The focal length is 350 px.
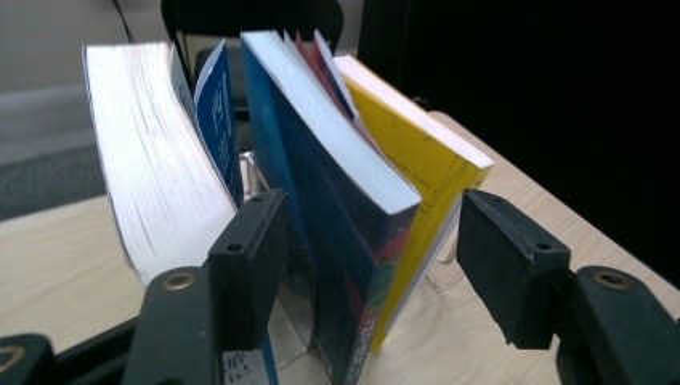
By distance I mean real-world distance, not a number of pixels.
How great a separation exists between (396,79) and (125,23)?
1049 millimetres

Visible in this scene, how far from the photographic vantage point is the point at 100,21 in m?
1.137

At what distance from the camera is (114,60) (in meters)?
0.179

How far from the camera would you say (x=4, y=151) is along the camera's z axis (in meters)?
1.280

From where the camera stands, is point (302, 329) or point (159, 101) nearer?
point (159, 101)

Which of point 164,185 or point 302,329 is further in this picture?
point 302,329

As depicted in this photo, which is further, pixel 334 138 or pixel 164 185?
pixel 334 138

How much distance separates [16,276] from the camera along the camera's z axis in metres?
0.331

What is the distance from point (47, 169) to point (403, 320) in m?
1.508

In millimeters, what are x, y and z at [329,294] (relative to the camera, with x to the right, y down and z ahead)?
(-7, 64, 220)

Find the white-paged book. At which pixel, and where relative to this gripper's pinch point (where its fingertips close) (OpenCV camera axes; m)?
[153, 161], offset (-0.078, -0.019, 0.014)

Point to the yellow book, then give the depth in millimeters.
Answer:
(417,161), 209 millimeters

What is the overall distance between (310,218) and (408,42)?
1.461m

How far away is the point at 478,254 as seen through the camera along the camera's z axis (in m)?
0.087

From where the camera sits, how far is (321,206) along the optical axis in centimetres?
17.8

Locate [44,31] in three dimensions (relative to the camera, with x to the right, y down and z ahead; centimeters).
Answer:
(-93.0, -50.7, 108.6)

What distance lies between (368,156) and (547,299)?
0.287ft

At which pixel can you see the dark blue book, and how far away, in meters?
[335,241], 0.178 meters

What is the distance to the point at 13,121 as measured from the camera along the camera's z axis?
1.244 meters

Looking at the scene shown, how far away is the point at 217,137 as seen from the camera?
8.09 inches
